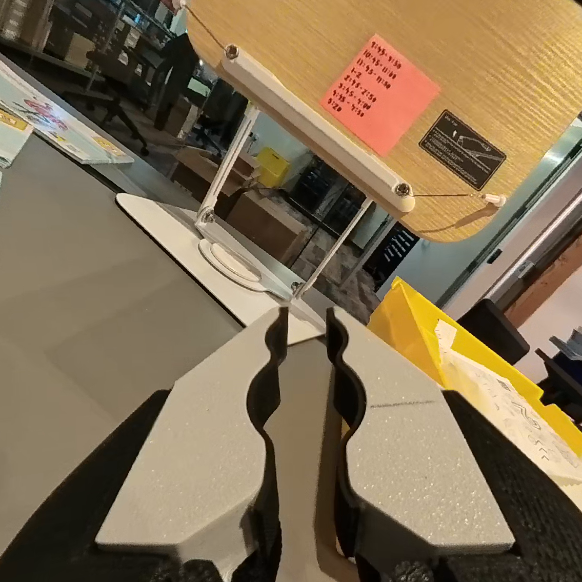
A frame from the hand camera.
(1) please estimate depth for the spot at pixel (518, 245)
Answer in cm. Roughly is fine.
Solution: 390 cm
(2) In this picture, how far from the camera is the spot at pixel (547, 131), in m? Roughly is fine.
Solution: 0.38 m
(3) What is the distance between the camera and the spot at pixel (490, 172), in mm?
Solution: 380 mm
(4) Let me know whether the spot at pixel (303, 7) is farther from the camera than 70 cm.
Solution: nope
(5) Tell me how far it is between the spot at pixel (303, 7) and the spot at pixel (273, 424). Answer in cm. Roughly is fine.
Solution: 37 cm
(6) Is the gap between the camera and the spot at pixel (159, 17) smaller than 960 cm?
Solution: yep
